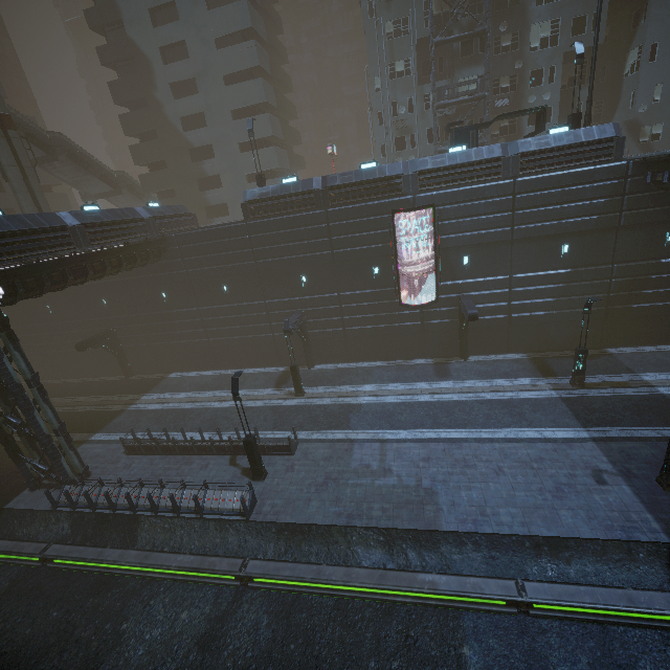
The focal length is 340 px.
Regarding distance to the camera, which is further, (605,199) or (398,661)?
(605,199)

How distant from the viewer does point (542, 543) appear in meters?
12.2

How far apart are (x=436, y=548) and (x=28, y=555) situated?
59.4ft

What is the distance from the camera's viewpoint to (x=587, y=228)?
20.8 meters

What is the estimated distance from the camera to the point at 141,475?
18562 mm

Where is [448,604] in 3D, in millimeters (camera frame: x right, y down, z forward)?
(3878, 9204, 11438)

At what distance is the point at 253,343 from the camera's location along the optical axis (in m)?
28.3

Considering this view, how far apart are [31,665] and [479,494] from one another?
17698 mm

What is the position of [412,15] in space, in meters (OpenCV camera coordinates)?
(6.80, -27.86, 29.19)

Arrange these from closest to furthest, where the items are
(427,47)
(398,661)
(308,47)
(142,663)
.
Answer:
(398,661), (142,663), (427,47), (308,47)

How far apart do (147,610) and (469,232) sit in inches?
1001

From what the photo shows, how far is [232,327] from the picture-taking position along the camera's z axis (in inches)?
1104

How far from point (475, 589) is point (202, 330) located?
83.1 feet

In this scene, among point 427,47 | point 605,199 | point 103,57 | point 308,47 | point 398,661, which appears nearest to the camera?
point 398,661

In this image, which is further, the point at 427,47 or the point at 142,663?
the point at 427,47

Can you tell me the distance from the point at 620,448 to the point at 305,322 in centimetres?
1982

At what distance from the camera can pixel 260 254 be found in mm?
25156

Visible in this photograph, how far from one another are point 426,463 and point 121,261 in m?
22.2

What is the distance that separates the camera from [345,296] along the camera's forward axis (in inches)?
994

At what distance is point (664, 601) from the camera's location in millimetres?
10188

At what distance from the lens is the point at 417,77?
3084 centimetres

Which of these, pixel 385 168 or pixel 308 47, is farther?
pixel 308 47

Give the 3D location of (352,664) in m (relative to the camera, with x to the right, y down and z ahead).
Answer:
(0.54, 10.33, 10.51)
